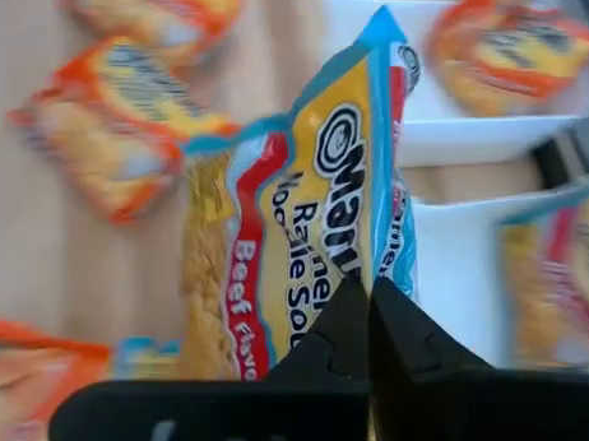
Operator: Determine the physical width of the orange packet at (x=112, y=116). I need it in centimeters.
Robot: 10.6cm.
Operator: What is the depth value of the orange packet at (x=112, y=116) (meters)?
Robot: 0.301m.
